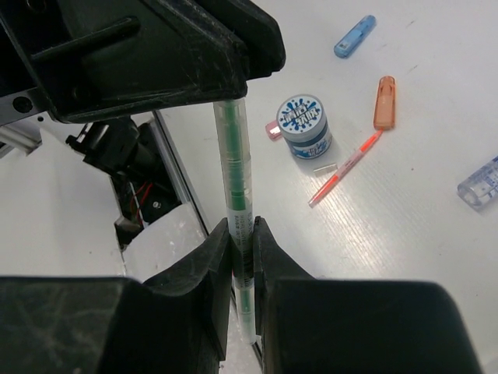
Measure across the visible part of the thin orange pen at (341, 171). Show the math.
Physical span ≈ 14.5 cm
Edge pixels: (309, 206), (381, 130)
Span in pixels = √((381 - 309)² + (206 - 130)²) = 105 px
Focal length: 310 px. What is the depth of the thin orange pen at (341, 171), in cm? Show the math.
Depth = focal length × physical span / span in pixels = 310 × 14.5 / 105 = 42.8 cm
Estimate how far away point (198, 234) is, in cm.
45.9
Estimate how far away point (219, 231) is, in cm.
12.0
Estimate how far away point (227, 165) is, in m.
0.103
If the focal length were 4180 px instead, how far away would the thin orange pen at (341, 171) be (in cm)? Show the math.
Depth = focal length × physical span / span in pixels = 4180 × 14.5 / 105 = 577.2 cm
